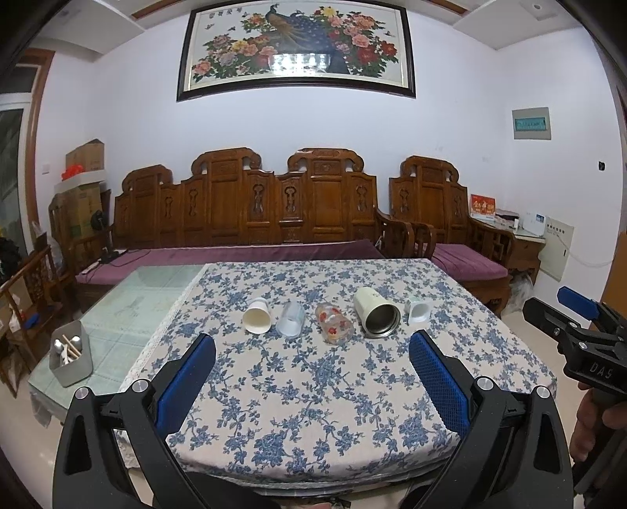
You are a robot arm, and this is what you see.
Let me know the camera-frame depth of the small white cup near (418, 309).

Around 0.58 meters.

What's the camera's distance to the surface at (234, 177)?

1.53 meters or so.

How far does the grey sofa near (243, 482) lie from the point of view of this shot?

I don't see a grey sofa.

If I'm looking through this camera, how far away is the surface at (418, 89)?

The surface at (418, 89) sits about 1.37 meters away.

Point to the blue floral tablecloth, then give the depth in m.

(313, 391), 0.40 meters

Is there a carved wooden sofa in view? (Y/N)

Y

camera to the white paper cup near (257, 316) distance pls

It's 0.55 meters away.

